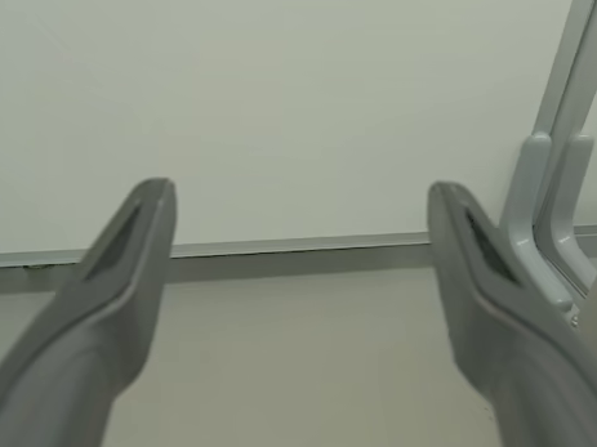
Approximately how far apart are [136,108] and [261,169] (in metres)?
0.170

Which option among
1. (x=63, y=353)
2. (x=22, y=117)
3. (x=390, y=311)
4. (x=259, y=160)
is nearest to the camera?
(x=63, y=353)

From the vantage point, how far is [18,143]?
0.687m

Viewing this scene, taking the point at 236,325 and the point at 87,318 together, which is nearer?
the point at 87,318

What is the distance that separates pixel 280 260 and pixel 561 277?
394mm

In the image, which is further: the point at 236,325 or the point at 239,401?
the point at 236,325

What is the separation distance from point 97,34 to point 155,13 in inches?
2.52

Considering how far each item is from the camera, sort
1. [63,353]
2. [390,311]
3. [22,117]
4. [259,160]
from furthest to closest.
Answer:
[390,311] > [259,160] > [22,117] > [63,353]

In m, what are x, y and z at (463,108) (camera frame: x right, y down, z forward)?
(0.211, -0.146, 0.798)

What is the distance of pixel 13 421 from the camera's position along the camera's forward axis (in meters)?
0.067

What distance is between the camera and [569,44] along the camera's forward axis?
2.568ft

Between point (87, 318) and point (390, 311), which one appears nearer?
point (87, 318)

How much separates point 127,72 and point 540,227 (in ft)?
2.025

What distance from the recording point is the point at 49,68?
25.46 inches

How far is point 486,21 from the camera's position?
2.411 feet

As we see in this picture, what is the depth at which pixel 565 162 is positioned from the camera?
0.871 m

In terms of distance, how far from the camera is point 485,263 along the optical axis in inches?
3.53

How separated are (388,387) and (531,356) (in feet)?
2.357

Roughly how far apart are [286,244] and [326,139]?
16.1 centimetres

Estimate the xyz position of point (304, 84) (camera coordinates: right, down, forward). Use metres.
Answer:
(0.009, -0.163, 0.727)

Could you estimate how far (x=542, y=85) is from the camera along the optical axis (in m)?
0.805

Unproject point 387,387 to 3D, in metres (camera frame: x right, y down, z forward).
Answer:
(0.106, 0.192, 0.768)

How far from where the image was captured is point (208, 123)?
72.6 cm
